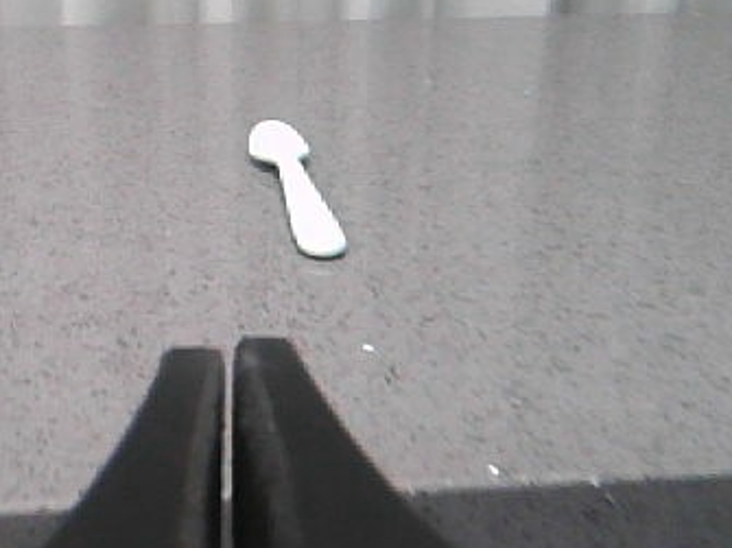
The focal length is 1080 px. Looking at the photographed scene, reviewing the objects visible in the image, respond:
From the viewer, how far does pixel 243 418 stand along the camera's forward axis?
0.346 feet

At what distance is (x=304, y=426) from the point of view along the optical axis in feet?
0.33

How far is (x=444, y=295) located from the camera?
1.462 feet

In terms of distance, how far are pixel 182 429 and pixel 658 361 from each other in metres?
0.34

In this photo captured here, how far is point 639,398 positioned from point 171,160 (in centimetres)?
28.9

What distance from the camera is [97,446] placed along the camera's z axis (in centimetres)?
33.9

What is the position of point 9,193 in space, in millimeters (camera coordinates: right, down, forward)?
(-176, -39, 522)

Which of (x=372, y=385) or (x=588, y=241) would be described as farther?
(x=588, y=241)

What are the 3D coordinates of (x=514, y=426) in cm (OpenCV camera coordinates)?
(4.6, 4.8, 36.6)

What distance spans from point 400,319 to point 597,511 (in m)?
0.11

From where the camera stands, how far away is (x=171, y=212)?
508 mm

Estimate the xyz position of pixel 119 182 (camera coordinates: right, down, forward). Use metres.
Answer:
(-0.125, -0.046, 0.541)

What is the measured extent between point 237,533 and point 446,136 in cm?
53.1

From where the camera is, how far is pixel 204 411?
10.1 cm

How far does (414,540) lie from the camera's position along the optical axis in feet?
0.28

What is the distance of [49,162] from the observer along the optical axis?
1.851ft

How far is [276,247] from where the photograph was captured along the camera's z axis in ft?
1.57

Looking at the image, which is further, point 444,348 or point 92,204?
point 92,204

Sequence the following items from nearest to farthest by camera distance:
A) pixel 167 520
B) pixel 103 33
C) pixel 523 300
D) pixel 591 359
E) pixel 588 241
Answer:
pixel 167 520 < pixel 591 359 < pixel 523 300 < pixel 588 241 < pixel 103 33

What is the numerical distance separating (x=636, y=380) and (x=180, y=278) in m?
0.18

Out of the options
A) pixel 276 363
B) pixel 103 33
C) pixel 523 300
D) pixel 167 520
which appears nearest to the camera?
pixel 167 520

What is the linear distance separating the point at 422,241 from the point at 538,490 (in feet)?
0.56

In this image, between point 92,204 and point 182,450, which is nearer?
point 182,450
